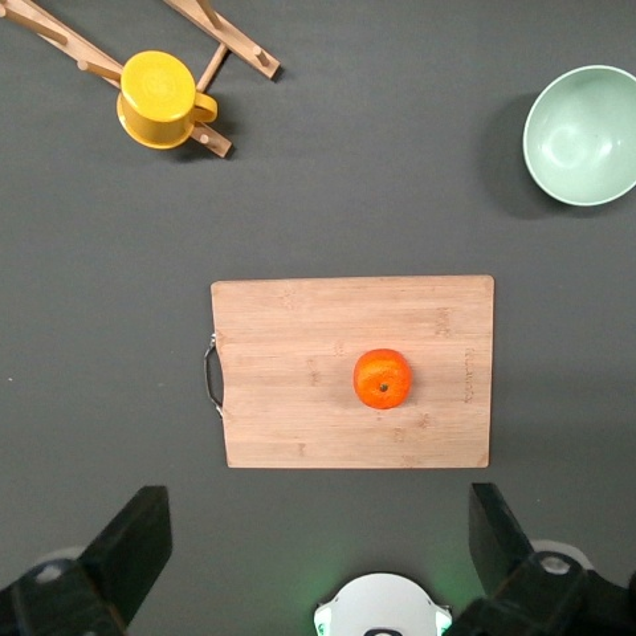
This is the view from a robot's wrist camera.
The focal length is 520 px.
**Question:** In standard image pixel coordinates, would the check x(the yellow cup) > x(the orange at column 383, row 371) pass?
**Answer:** No.

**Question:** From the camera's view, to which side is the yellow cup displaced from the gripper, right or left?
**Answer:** Left.

